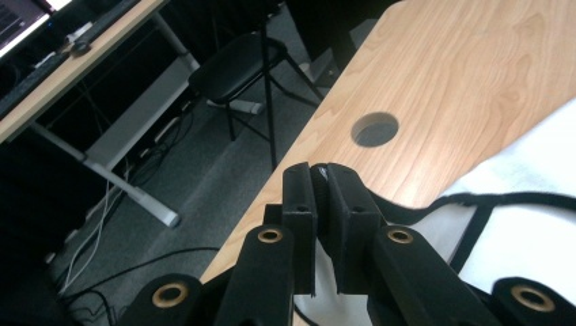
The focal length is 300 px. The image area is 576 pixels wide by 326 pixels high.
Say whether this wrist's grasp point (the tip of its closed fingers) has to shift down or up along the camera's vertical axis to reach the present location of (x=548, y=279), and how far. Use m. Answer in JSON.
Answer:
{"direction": "down", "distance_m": 0.063}

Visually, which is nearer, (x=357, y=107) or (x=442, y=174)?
(x=442, y=174)

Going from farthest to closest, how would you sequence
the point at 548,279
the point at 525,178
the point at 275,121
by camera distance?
the point at 275,121 → the point at 525,178 → the point at 548,279

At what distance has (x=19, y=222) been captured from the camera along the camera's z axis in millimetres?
1485

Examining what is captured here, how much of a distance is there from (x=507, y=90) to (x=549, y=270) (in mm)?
169

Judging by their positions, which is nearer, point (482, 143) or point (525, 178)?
point (525, 178)

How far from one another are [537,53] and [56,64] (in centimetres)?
138.8

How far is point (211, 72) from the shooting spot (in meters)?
1.223

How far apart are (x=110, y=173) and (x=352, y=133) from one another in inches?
58.54

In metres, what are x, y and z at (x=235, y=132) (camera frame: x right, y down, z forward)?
(-0.294, -0.174, 1.658)

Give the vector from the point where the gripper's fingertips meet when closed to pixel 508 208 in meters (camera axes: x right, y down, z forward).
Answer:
(0.148, 0.025, 0.096)

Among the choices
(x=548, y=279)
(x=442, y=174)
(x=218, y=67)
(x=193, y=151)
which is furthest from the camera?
(x=193, y=151)

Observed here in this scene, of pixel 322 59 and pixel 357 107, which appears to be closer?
pixel 357 107

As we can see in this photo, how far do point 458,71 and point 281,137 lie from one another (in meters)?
1.154

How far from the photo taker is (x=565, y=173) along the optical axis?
0.206 meters

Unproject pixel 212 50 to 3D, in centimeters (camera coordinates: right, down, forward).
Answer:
(-45.5, -68.0, 177.6)

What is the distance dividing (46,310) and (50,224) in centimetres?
49.0

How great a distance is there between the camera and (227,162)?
5.037ft

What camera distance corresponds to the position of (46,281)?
4.792 ft

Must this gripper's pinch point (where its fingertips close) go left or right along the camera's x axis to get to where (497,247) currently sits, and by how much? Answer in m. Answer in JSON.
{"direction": "right", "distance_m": 0.133}

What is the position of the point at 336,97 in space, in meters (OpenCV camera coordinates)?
(0.061, -0.084, 0.372)

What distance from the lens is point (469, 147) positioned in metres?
0.255

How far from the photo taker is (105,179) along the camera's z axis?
5.688ft

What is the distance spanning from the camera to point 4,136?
34.20 inches

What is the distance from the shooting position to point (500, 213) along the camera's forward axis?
209mm

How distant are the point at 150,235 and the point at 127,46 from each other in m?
0.967

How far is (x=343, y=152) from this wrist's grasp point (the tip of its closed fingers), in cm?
20.5
